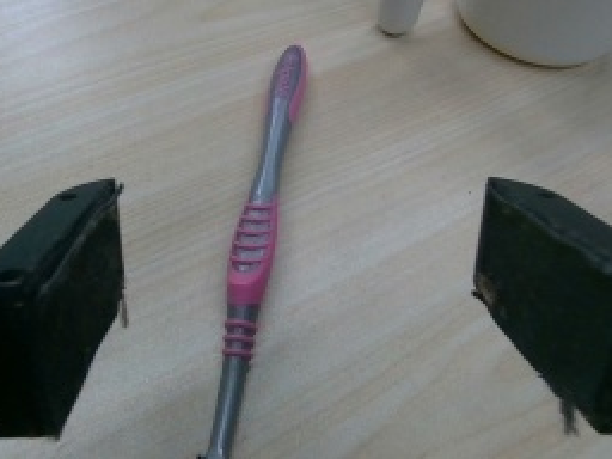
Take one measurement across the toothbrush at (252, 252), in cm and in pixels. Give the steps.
Physical size ~ 1.2 cm
Opposite edges: (233, 249), (273, 257)
Apparent size = sqrt((273 - 233)**2 + (257 - 249)**2) = 41 px
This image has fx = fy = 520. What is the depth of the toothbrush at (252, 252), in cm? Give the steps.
Depth = focal length * physical size / apparent size = 520 * 1.2 / 41 = 15.2 cm
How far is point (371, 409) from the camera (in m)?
0.134
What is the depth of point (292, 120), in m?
0.188
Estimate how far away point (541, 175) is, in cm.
18.4
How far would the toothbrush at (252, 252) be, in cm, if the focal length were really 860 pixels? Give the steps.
Depth = focal length * physical size / apparent size = 860 * 1.2 / 41 = 25.2 cm
